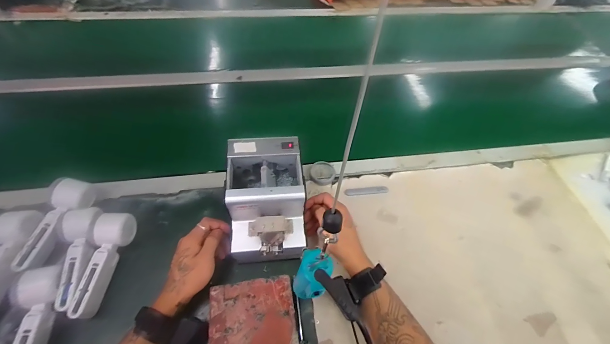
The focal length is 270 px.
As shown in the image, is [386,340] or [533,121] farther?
[533,121]

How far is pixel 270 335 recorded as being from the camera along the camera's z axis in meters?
0.409

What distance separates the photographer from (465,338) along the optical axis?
1.506 ft

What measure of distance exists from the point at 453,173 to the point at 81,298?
0.742 meters

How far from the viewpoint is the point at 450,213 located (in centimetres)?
56.7

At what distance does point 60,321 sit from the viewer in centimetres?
42.8

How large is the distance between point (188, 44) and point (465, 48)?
5.273 ft

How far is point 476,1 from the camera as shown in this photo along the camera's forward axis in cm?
110.8

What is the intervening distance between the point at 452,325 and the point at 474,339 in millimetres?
38

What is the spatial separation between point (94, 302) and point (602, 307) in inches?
34.54

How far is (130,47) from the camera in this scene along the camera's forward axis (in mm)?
1313

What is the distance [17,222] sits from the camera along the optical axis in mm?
458

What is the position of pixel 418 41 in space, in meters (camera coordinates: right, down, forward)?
(0.709, -0.810, 1.689)

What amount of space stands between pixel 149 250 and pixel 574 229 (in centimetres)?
87.4

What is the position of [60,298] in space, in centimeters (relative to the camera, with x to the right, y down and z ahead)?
(-37.2, 19.2, 41.3)

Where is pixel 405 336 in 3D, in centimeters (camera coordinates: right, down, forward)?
(14.5, 23.7, 39.1)

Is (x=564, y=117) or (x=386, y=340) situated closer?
(x=386, y=340)

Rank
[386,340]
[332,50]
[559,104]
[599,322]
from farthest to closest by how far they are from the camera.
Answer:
1. [332,50]
2. [559,104]
3. [599,322]
4. [386,340]

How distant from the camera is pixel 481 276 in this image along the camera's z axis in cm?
51.2

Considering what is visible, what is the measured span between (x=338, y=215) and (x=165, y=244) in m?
0.481

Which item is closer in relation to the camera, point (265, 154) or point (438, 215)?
point (265, 154)

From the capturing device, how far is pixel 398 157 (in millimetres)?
650

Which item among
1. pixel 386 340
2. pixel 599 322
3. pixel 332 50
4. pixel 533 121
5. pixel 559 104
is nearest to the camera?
pixel 386 340
